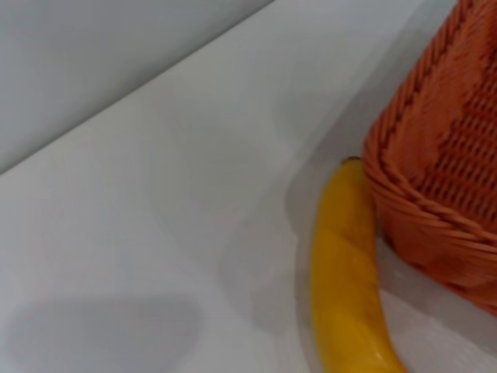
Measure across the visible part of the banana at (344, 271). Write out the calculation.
Physical size ≈ 3.9 cm
Edges: (310, 278), (375, 265)
Apparent size = √((375 − 310)² + (278 − 265)²) = 66 px
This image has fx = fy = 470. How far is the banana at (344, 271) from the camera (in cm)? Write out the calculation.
Depth = focal length × physical size ÷ apparent size = 470 × 3.9 ÷ 66 = 27.8 cm
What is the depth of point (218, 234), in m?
0.316
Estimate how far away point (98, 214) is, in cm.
32.1
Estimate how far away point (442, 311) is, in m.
0.290
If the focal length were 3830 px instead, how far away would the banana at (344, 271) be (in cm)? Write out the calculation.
Depth = focal length × physical size ÷ apparent size = 3830 × 3.9 ÷ 66 = 226.3 cm
